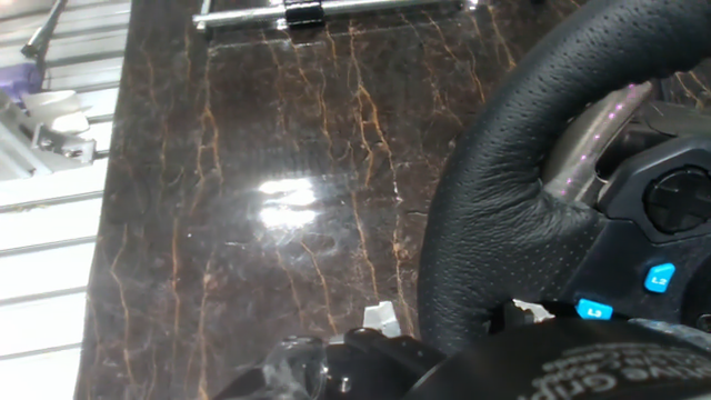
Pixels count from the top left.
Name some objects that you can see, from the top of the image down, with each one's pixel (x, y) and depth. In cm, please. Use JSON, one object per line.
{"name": "silver metal rod", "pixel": [37, 47], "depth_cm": 49.6}
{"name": "purple object", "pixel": [22, 79], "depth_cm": 44.8}
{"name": "black steering wheel", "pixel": [494, 236], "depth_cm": 19.4}

